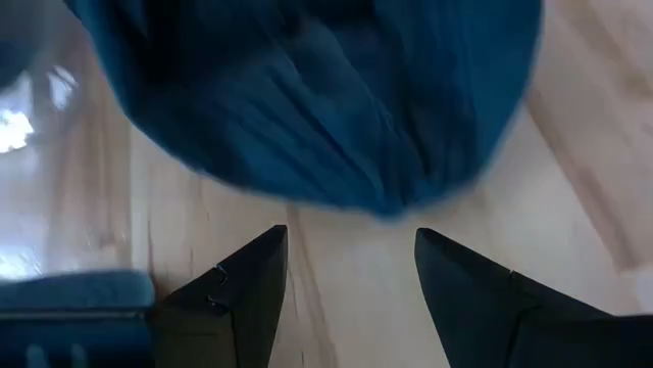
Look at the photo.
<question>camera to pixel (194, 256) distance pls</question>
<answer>171 millimeters</answer>
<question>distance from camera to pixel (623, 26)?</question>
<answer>172 millimeters</answer>
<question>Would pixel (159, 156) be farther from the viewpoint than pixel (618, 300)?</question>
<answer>Yes</answer>
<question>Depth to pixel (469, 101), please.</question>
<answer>149 millimeters</answer>
